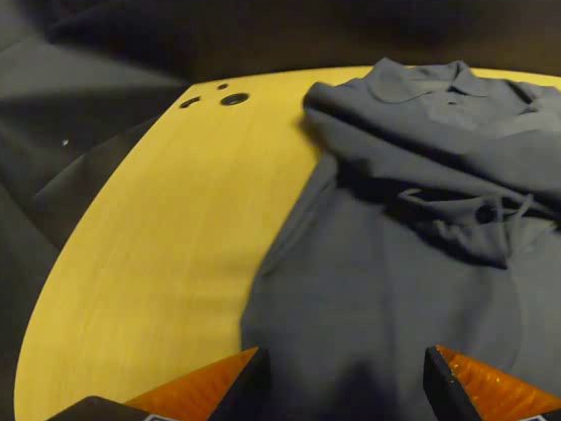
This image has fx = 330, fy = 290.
the point at (203, 266) vs the point at (478, 252), which is further away
Format: JSON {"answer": "point at (203, 266)"}
how far away is the garment at (452, 285) from the camera in this shot
In cm, please. Format: JSON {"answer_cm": 19.1}
Less than 22 cm between the lens and the point at (494, 371)? Format: JSON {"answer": true}
